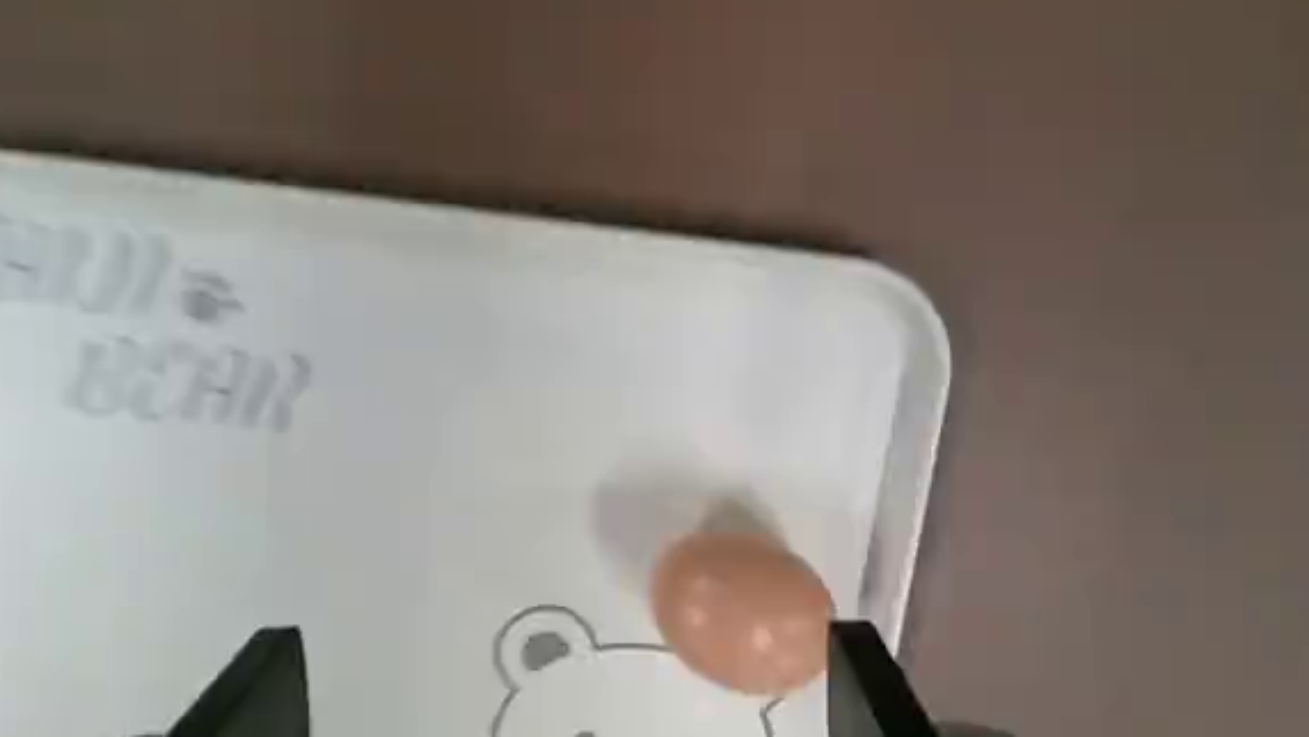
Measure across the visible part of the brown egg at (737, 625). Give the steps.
Physical size ≈ 4.4 cm
Edges: (728, 688), (751, 534)
Apparent size = √((751 − 728)² + (688 − 534)²) = 156 px
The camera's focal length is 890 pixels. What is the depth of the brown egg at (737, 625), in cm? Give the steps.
Distance = focal length × physical size / apparent size = 890 × 4.4 / 156 = 25.1 cm
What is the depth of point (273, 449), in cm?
25.7
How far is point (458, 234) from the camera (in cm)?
25.0
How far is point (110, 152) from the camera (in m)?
0.24
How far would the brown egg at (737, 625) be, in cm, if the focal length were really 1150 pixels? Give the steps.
Distance = focal length × physical size / apparent size = 1150 × 4.4 / 156 = 32.4 cm
